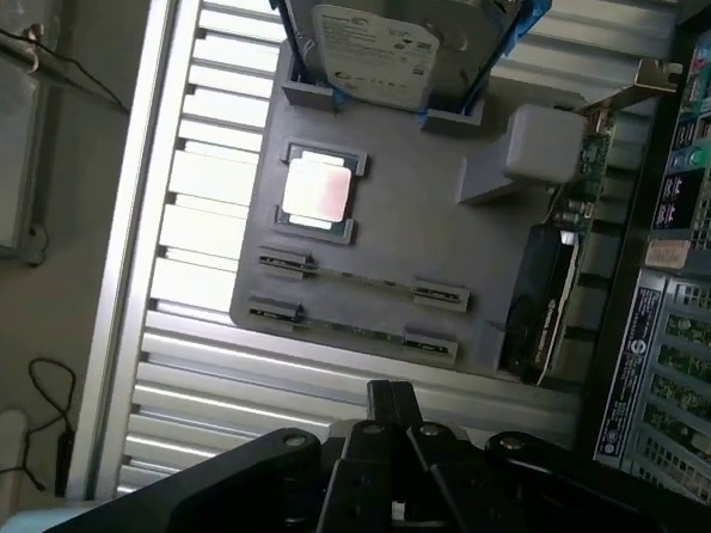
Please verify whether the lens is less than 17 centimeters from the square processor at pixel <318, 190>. no
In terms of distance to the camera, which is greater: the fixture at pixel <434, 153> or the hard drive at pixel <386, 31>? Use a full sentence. Given the fixture at pixel <434, 153> and the hard drive at pixel <386, 31>, the farther one from the lens is the fixture.
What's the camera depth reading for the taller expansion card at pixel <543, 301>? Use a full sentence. The estimated depth of the taller expansion card at pixel <543, 301> from the camera is 26.0 centimeters.
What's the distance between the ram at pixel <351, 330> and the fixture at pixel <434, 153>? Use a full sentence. The ram at pixel <351, 330> and the fixture at pixel <434, 153> sit about 13.6 centimeters from each other.
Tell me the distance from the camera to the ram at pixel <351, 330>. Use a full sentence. The z-distance from the camera to the ram at pixel <351, 330> is 33.3 centimeters.
